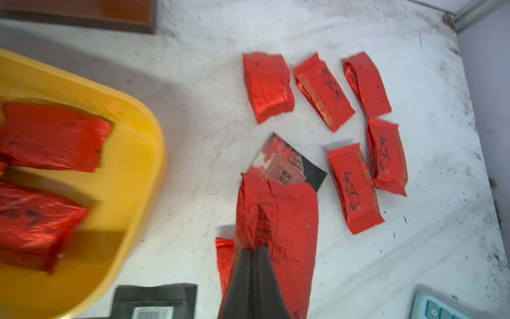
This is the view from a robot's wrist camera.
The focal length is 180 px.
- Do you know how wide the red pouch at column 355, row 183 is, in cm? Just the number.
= 5.2
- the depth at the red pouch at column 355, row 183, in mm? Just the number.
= 241
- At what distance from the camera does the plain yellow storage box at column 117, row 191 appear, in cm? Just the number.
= 19.1
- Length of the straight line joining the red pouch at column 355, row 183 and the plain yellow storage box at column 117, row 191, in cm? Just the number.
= 28.7
